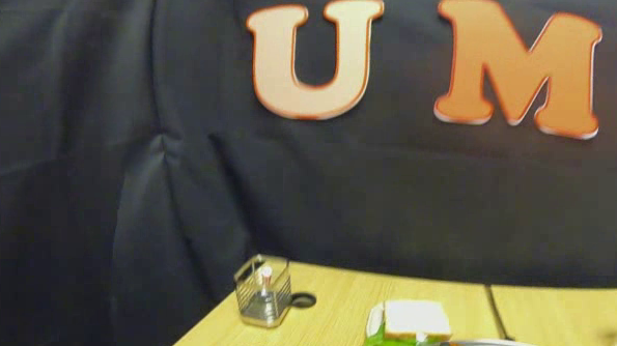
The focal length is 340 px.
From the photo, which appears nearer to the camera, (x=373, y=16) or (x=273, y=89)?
(x=373, y=16)

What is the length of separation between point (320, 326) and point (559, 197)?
56.1cm

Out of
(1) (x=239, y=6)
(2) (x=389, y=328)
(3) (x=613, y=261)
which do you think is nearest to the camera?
(2) (x=389, y=328)

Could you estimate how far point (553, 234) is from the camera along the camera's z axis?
22.16 inches

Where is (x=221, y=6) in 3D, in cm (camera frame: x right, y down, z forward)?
(-24.3, -50.8, 76.6)

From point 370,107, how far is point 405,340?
508mm

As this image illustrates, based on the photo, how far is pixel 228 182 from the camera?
33.78 inches

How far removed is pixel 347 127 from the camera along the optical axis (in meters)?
0.705

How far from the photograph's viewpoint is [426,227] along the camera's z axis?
68.2cm

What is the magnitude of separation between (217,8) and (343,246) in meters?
0.778

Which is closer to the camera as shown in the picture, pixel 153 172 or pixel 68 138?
pixel 68 138

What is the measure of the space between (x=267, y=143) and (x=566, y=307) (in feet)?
2.586

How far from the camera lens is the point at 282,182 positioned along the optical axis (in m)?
0.802

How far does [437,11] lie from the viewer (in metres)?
0.563

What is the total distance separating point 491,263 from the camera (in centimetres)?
63.6

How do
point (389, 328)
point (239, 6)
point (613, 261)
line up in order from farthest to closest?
1. point (239, 6)
2. point (613, 261)
3. point (389, 328)

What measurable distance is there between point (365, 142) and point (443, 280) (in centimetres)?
40.9

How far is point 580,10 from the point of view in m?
0.428

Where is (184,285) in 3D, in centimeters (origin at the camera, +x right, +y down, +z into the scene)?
(-32.5, 31.4, 75.9)

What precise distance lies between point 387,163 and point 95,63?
0.688 meters

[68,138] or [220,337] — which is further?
[68,138]

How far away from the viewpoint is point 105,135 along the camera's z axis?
61.4cm

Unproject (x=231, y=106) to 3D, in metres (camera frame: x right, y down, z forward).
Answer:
(-0.194, -0.192, 0.806)
